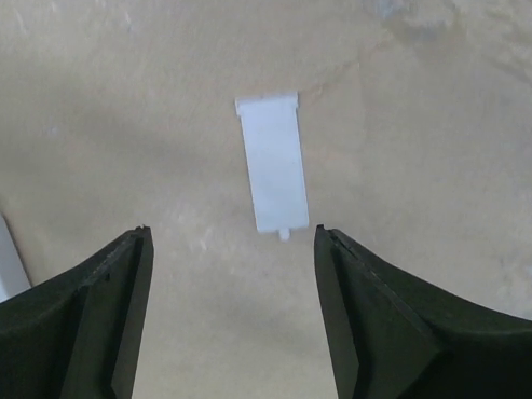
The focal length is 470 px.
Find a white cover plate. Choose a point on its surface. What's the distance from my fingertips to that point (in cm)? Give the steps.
Where the fingertips would meet: pixel (233, 230), depth ≈ 14.8 cm
White cover plate: pixel (273, 164), depth ≈ 20.8 cm
Ahead = object depth - fingertip depth = 20.8 - 14.8 = 6.0 cm
Right of the fingertips ≈ 1.7 cm
Down from the fingertips ≈ -1.8 cm
Total distance = √(ahead² + right² + down²) = √(6.0² + 1.7² + (-1.8)²) = 6.5 cm
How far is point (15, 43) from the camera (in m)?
0.200
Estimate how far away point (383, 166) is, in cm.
20.7
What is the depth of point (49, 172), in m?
0.211
